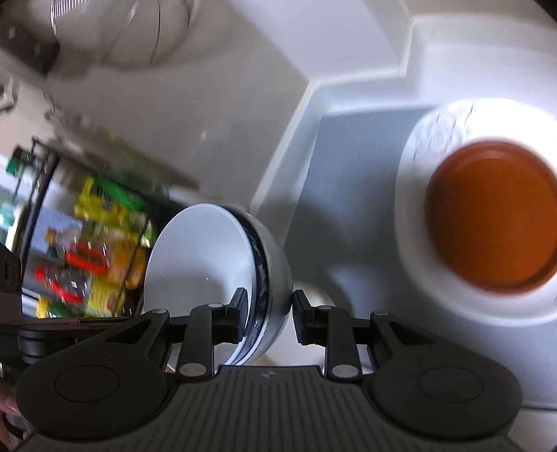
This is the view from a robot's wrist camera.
Give a pixel on a large white plate, and its distance along the optical axis in millimeters. Answer: [414, 174], 217 millimeters
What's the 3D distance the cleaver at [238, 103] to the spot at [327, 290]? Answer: Cleaver not visible
what is distance between the spot at [359, 108] and the spot at [283, 73] Answer: Around 115 millimeters
Give me the range from the camera to the spot at [202, 77]. Answer: Around 236 millimeters
At which pixel can you see the grey liner, and how far away, in millimeters? Answer: [347, 156], 314 millimeters
